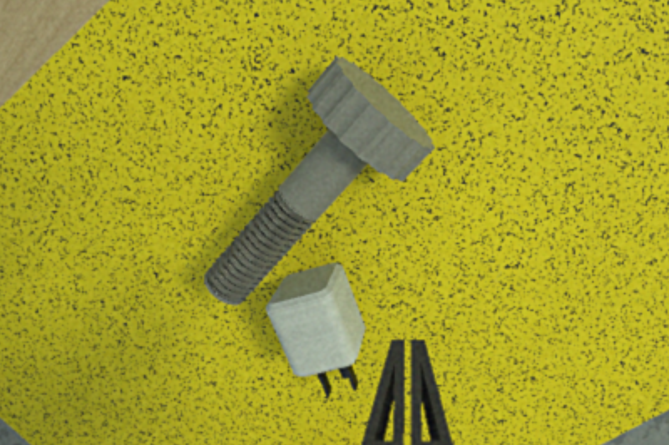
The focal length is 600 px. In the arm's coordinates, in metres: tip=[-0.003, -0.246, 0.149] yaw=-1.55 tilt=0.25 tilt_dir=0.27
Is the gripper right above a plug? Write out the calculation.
Plug: pixel (318, 323)
Going straight down, the gripper lands at: (431, 171)
Offset right in the picture ≈ -0.043 m
Offset up in the picture ≈ -0.056 m
Picture right, in the arm's axes = (cos(yaw), sin(yaw)) = (cos(-1.55), sin(-1.55)) = (0.021, -1.000)
Picture up, in the arm's axes = (-sin(yaw), cos(yaw)) = (1.000, 0.021)
Move = offset right · picture right + offset up · picture up = -0.043 · (0.021, -1.000) + (-0.056) · (1.000, 0.021) = (-0.057, 0.042) m
Target = tip + move = (-0.003, -0.246) + (-0.057, 0.042) = (-0.060, -0.204) m
Distance to move = √((-0.057)² + 0.042²) = 0.071 m
Lined up (within 0.02 m)? 0.071 ≥ 0.02, so no
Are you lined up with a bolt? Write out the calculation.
Bolt: pixel (323, 173)
Going straight down, the gripper lands at: (431, 171)
Offset right in the picture ≈ -0.039 m
Offset up in the picture ≈ 0.006 m
Picture right, in the arm's axes = (cos(yaw), sin(yaw)) = (cos(-1.55), sin(-1.55)) = (0.021, -1.000)
Picture up, in the arm's axes = (-sin(yaw), cos(yaw)) = (1.000, 0.021)
Move = offset right · picture right + offset up · picture up = -0.039 · (0.021, -1.000) + 0.006 · (1.000, 0.021) = (0.005, 0.039) m
Target = tip + move = (-0.003, -0.246) + (0.005, 0.039) = (0.002, -0.207) m
Distance to move = √(0.005² + 0.039²) = 0.039 m
Lined up (within 0.02 m)? 0.039 ≥ 0.02, so no
